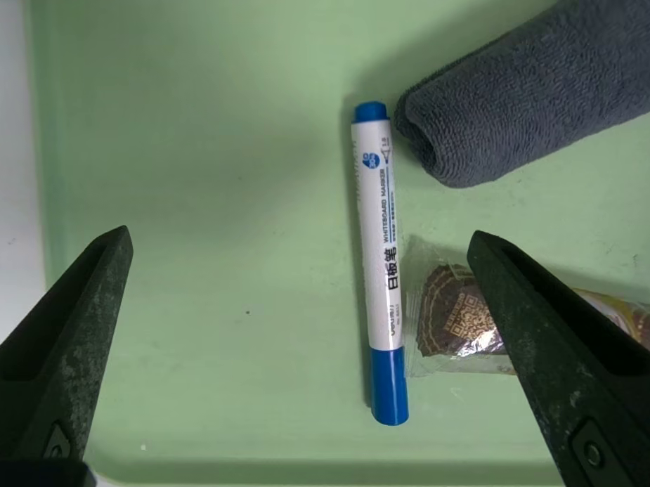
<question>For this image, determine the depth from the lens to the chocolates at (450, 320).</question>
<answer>0.188 m</answer>
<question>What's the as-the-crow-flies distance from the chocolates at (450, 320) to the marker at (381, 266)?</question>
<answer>0.036 m</answer>
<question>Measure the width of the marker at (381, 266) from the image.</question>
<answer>0.015 m</answer>
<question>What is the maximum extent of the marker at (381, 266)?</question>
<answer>0.145 m</answer>
